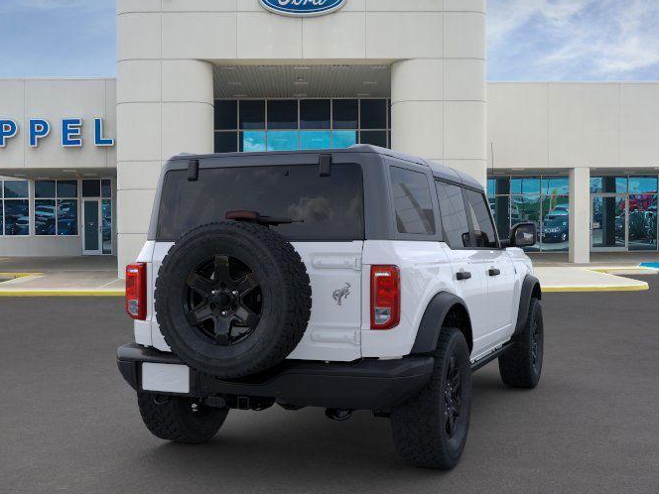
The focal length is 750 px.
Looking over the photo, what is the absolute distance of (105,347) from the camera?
964cm

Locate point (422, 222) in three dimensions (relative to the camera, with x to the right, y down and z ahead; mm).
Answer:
(603, -158, 4875)

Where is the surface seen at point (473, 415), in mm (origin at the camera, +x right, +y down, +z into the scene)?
(1189, 1385, 6179)

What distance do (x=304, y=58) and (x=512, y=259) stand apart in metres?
14.3

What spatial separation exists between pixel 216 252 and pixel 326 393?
1.00m

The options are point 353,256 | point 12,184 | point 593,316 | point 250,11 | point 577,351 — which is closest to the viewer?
point 353,256

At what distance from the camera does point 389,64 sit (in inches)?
817

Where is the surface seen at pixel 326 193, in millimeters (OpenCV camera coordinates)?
(-21, -320, 4519)

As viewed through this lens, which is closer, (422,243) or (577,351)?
(422,243)

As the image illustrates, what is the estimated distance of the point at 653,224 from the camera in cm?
3286

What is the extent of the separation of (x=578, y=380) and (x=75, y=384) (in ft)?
16.3

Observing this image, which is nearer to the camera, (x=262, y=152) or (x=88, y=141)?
(x=262, y=152)

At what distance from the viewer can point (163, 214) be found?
16.1 feet

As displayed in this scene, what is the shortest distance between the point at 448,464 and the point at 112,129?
2090 centimetres

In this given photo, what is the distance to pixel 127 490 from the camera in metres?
4.46

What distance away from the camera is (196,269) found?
14.0 feet

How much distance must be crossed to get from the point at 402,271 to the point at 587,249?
75.6 feet

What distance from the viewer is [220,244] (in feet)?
13.7

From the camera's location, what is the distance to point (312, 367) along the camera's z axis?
167 inches

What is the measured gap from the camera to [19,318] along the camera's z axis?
12709 mm

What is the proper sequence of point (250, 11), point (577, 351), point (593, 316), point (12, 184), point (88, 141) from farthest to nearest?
1. point (12, 184)
2. point (88, 141)
3. point (250, 11)
4. point (593, 316)
5. point (577, 351)

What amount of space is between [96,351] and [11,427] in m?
3.50

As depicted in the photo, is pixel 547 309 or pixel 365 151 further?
pixel 547 309
